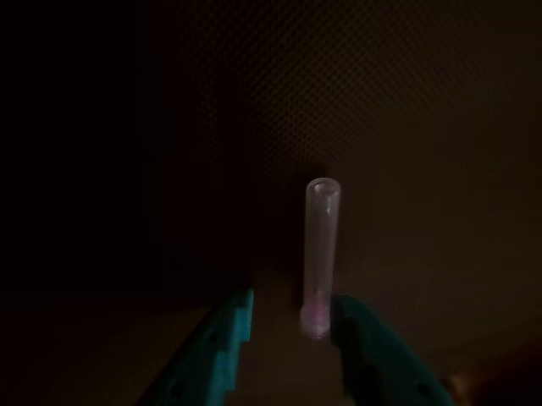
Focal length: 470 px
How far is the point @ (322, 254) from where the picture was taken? about 13.1 cm
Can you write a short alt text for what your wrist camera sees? A clear tube with a pinkish end lies on a dark surface near the teal fingers of a gripper.
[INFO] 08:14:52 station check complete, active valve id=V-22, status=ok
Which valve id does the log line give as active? V-22
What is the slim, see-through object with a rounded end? It looks like a small clear plastic tube, similar to a test tube or sample vial.
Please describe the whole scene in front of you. The view is very dim, with a dark brownish surface that has a fine dotted texture in places. A narrow transparent object lies on it, and my two gripper fingers reach in from the bottom edge. There is a small reddish-orange patch in the bottom right corner.
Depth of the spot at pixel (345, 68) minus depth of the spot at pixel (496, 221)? about -5.4 cm
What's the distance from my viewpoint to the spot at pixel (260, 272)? about 13.9 cm
